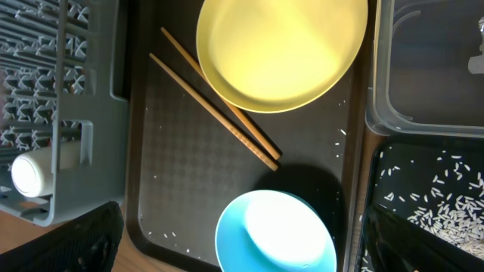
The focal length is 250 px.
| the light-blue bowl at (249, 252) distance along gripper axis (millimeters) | 127 |
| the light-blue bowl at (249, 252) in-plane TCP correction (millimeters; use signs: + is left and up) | -11, -168 |
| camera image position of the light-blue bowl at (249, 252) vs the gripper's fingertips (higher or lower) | lower |
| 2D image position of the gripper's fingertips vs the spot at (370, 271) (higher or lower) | higher |
